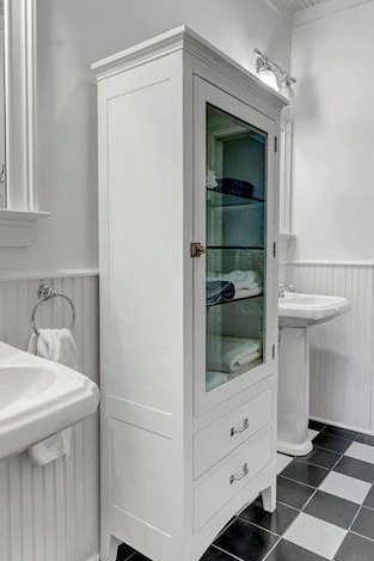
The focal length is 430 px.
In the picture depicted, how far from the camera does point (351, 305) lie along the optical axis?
2.78m

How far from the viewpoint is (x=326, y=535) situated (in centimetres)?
182

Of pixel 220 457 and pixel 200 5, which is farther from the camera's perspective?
pixel 200 5

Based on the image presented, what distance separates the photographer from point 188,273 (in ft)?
4.45

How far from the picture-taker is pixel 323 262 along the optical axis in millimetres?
2920

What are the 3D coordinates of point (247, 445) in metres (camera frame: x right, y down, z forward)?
(0.24, 0.65, 1.75)

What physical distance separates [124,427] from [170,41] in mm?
1273

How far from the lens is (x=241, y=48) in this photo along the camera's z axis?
2439 mm

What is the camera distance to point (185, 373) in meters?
1.36

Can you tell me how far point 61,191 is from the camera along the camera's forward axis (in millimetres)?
1495

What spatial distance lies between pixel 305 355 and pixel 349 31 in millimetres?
2080

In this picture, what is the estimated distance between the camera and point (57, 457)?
1.43 metres

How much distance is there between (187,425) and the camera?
4.55 ft

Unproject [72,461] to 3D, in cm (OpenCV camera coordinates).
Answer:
(-41, 64, 157)

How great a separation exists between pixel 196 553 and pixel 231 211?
3.98ft

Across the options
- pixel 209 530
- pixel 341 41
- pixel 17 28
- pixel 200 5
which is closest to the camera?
pixel 17 28

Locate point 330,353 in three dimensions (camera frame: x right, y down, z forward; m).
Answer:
(0.96, 0.48, 2.90)

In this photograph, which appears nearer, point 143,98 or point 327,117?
point 143,98

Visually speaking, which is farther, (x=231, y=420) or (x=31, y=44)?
(x=231, y=420)

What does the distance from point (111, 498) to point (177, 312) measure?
78cm

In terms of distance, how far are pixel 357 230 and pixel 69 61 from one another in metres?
2.02

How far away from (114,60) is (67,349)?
0.96 m

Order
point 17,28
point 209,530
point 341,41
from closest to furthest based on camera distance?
point 17,28, point 209,530, point 341,41
